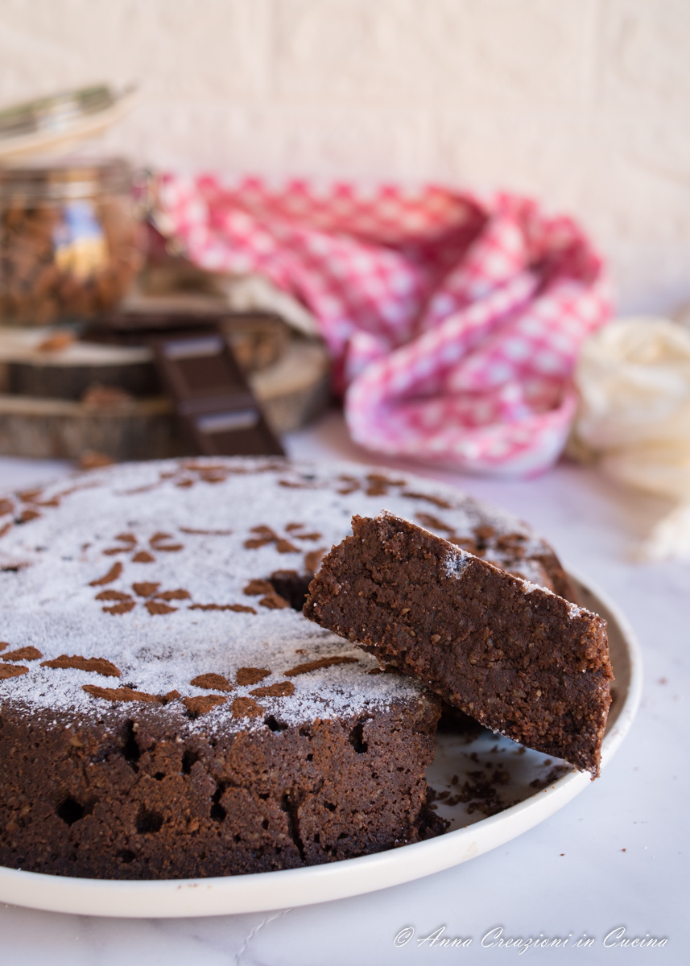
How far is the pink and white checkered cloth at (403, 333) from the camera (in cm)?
110.5
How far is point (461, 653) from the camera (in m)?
0.57
